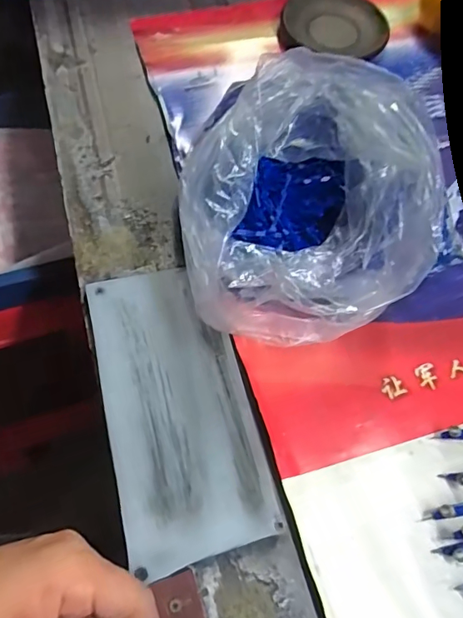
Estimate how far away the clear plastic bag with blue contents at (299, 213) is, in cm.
32.9
